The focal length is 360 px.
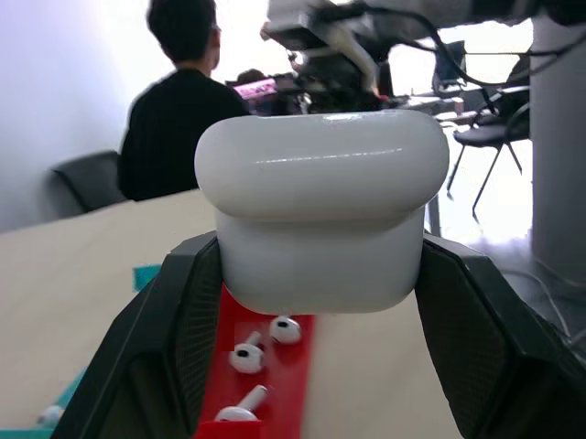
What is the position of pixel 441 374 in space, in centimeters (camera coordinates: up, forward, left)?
(-3.4, 7.9, -3.3)

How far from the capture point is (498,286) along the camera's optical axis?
67 mm

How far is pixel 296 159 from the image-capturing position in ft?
0.24

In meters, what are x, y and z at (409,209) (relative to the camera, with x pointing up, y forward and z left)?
(0.002, 0.077, -0.025)

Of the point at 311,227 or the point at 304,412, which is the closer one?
the point at 311,227

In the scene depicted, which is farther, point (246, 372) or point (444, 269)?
point (246, 372)

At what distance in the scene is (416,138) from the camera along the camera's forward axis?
0.239ft

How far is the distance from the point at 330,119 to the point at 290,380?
173mm

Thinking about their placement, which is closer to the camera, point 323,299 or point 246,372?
point 323,299

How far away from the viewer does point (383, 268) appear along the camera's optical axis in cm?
8.3

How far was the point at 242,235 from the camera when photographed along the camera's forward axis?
3.33 inches

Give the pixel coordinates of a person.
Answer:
(179,110)

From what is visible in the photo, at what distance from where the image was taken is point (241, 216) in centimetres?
8.0

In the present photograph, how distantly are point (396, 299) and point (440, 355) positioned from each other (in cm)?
1.5

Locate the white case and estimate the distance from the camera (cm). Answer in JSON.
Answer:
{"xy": [320, 206], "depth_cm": 7.5}

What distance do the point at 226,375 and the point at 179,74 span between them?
87.6 cm

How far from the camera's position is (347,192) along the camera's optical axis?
0.07 metres

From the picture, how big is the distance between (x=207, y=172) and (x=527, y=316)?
0.218 feet

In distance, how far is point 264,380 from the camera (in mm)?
212
